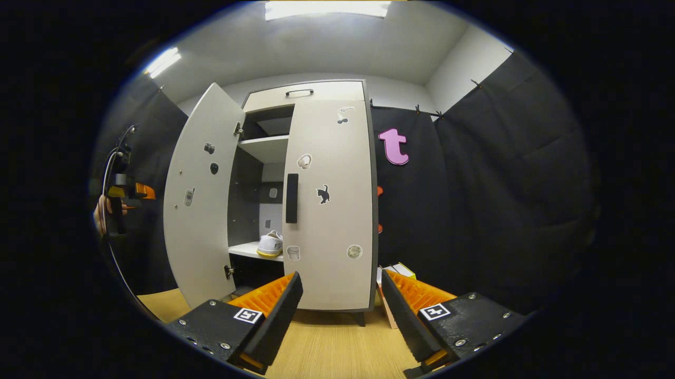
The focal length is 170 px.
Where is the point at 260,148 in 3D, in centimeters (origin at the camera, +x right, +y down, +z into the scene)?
(-32.8, -21.4, 63.3)

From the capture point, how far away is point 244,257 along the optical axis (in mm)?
588

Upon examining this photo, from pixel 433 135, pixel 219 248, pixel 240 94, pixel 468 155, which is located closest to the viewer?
pixel 219 248

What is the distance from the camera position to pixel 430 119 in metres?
1.023

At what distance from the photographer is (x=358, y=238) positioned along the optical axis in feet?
1.468

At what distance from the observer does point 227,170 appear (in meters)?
0.505

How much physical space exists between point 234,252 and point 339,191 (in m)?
0.437

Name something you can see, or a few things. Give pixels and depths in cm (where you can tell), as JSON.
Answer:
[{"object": "wooden floor", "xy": [327, 347]}, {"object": "cardboard box", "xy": [389, 313]}, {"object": "dark bar handle", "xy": [292, 198], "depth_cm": 43.6}, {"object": "white sneaker", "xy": [270, 245], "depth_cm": 48.3}]

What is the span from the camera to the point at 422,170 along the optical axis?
37.15 inches

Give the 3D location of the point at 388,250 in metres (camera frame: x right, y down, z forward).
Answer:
(0.280, 0.364, 0.868)

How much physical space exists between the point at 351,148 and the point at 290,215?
0.281 meters

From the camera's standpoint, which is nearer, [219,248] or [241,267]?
[219,248]

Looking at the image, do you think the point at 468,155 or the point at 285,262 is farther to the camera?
the point at 468,155

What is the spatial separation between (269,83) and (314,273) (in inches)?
89.78

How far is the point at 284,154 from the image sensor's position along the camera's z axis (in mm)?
729

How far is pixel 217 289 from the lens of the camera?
14.19 inches

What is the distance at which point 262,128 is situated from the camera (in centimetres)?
72.1

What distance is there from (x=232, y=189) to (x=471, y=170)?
119.1 cm
